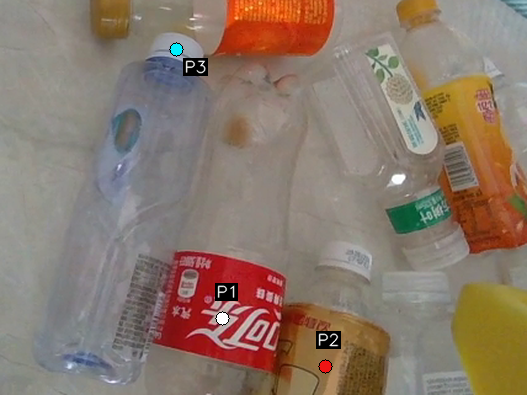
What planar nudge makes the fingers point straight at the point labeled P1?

About 6 mm to the right and 102 mm down.

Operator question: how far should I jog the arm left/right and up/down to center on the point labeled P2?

Move the gripper 57 mm to the right and 135 mm down.

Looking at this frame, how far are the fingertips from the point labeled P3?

Estimated at 201 mm.

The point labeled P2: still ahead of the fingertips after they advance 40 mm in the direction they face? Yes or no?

Yes

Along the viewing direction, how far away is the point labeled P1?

Roughly 220 mm from the viewpoint.

